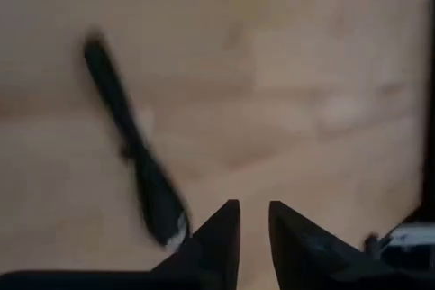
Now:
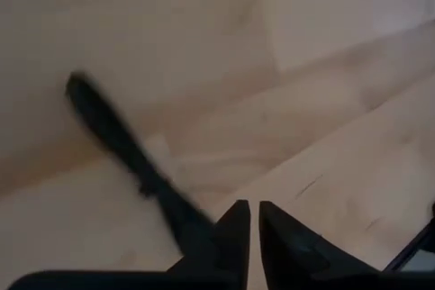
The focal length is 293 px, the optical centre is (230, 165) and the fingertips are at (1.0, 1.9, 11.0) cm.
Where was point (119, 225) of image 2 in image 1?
[94, 178]
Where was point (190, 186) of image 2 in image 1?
[165, 162]
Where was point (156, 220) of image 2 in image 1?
[128, 183]
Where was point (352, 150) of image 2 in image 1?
[302, 172]
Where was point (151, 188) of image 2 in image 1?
[132, 154]
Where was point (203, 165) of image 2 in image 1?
[180, 146]
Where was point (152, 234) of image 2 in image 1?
[122, 196]
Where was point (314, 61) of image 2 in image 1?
[283, 88]
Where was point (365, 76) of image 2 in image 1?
[320, 112]
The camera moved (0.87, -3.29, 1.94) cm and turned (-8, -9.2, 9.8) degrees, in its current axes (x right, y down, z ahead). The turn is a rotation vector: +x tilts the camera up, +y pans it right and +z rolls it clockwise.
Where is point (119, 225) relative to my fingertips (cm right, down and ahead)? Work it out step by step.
In image 1: (94, 178)
Lens distortion: small
With the camera's turn undone = (94, 178) rotated by (8, 9.2, -9.8) degrees = (148, 155)
Parallax in y = 155 - 225 = -70 px
Pixels from centre = 155 - 165 = -10 px
Depth = (focal length * move down - pixels from centre * move ahead) / parallax = (293 * (-3.29) - (-10) * 1.94) / (-70) = (-963.97 - (-19.4)) / (-70) = -944.57 / (-70) = 13.5 cm
Right of the camera = (x - centre x) * depth / focal length = (119 - 230) * 13.5 / 293 = -5.1 cm
Down from the camera = (y - centre y) * depth / focal length = (225 - 165) * 13.5 / 293 = 2.8 cm
From the fingertips = (right, down, depth) - fingertips = (-5.1, 2.8, 13.5) - (1.0, 1.9, 11.0) = (-6.1, 0.9, 2.5) cm
Between the fingers? no
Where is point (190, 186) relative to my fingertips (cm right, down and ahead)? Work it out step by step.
In image 1: (165, 162)
Lens distortion: small
With the camera's turn undone = (165, 162) rotated by (8, 9.2, -9.8) degrees = (210, 128)
Parallax in y = 128 - 186 = -58 px
Pixels from centre = 128 - 165 = -37 px
Depth = (focal length * move down - pixels from centre * move ahead) / parallax = (293 * (-3.29) - (-37) * 1.94) / (-58) = (-963.97 - (-71.78)) / (-58) = -892.19 / (-58) = 15.4 cm
Right of the camera = (x - centre x) * depth / focal length = (190 - 230) * 15.4 / 293 = -2.1 cm
Down from the camera = (y - centre y) * depth / focal length = (186 - 165) * 15.4 / 293 = 1.1 cm
From the fingertips = (right, down, depth) - fingertips = (-2.1, 1.1, 15.4) - (1.0, 1.9, 11.0) = (-3.1, -0.8, 4.4) cm
Between the fingers? no
